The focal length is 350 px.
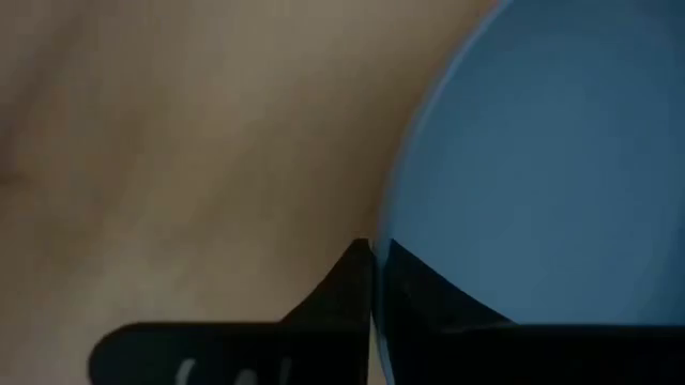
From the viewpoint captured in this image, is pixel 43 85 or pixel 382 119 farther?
pixel 382 119

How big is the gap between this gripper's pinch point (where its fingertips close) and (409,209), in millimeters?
20

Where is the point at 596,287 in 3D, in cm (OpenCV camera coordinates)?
(11.4, 4.2, 15.6)

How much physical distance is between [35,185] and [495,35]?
155 mm

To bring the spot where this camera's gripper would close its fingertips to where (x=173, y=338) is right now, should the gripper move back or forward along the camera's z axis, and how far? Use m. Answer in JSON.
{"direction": "back", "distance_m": 0.075}

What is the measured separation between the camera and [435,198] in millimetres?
121

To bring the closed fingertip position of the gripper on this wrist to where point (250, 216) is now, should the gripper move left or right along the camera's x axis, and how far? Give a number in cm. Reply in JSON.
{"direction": "left", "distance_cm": 4.9}

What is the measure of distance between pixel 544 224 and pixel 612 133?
0.05 metres

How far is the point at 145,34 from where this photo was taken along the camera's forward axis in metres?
0.12

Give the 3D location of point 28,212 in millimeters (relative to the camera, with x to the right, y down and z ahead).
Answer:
(-100, 5, 108)

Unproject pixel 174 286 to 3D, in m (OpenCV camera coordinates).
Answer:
(-0.065, 0.035, 0.133)

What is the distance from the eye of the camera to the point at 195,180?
0.426 feet

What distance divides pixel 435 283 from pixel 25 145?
12.6 cm

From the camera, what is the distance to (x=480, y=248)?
5.26 inches

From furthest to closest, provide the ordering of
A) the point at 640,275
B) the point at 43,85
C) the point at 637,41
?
the point at 640,275 → the point at 637,41 → the point at 43,85

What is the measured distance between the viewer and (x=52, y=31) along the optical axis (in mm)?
104

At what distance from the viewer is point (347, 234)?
0.17m

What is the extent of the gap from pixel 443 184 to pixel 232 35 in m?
0.09

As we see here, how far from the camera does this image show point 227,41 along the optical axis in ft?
0.42

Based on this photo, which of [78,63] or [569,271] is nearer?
[78,63]

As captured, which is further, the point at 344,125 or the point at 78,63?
the point at 344,125

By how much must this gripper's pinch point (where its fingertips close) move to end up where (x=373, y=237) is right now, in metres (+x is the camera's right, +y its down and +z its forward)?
(0.004, 0.002, 0.062)

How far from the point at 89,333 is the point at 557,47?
0.645 ft

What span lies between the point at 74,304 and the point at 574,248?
19.7 cm

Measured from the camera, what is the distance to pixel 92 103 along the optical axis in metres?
0.11

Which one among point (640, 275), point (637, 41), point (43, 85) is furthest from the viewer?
point (640, 275)

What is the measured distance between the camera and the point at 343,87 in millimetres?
152
